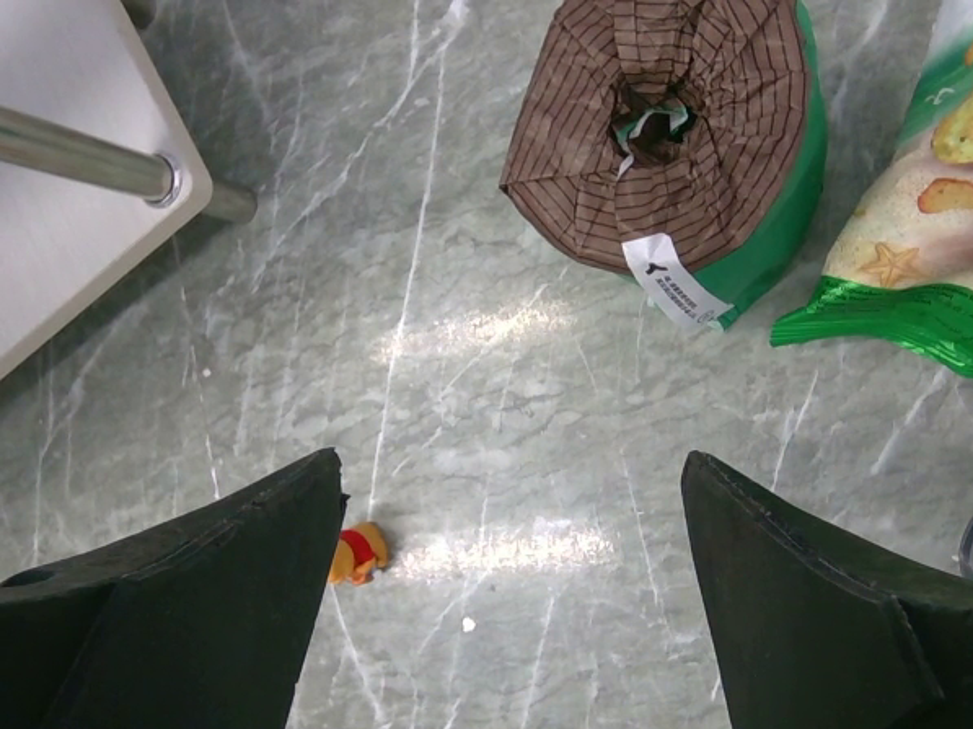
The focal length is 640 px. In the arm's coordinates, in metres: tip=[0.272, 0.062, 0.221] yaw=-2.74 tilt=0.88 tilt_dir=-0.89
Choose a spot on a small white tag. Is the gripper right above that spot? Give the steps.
Small white tag: pixel (690, 305)
Where the gripper would land: (649, 407)
Offset right in the picture ≈ 0.028 m
Offset up in the picture ≈ 0.047 m
Picture right, in the arm's axes = (cos(yaw), sin(yaw)) = (cos(-2.74), sin(-2.74)) = (-0.920, -0.391)
Picture up, in the arm's axes = (-sin(yaw), cos(yaw)) = (0.391, -0.920)
Move = offset right · picture right + offset up · picture up = 0.028 · (-0.920, -0.391) + 0.047 · (0.391, -0.920) = (-0.007, -0.054) m
Target = tip + move = (0.272, 0.062) + (-0.007, -0.054) = (0.265, 0.008) m
Length of the move = √((-0.007)² + (-0.054)²) = 0.054 m
Lined up (within 0.02 m)? 0.054 ≥ 0.02, so no
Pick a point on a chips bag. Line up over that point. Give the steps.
Chips bag: pixel (933, 273)
Where the gripper would land: (649, 407)
Offset right in the picture ≈ 0.117 m
Offset up in the picture ≈ 0.059 m
Picture right, in the arm's axes = (cos(yaw), sin(yaw)) = (cos(-2.74), sin(-2.74)) = (-0.920, -0.391)
Picture up, in the arm's axes = (-sin(yaw), cos(yaw)) = (0.391, -0.920)
Move = offset right · picture right + offset up · picture up = 0.117 · (-0.920, -0.391) + 0.059 · (0.391, -0.920) = (-0.085, -0.100) m
Target = tip + move = (0.272, 0.062) + (-0.085, -0.100) = (0.187, -0.038) m
Length of the move = √((-0.085)² + (-0.100)²) = 0.131 m
Lined up before the move (within 0.02 m)? 0.131 ≥ 0.02, so no
